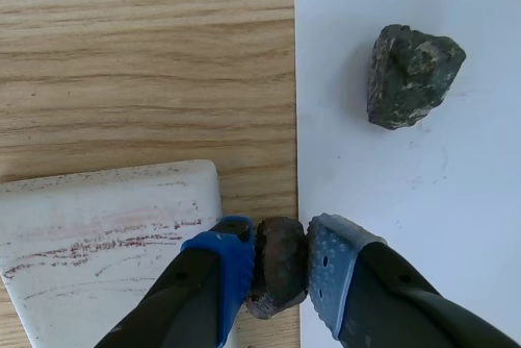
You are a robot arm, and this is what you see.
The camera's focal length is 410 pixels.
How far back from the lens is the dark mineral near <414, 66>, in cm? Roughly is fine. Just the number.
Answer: 9
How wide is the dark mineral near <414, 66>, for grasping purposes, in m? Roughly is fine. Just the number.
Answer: 0.02
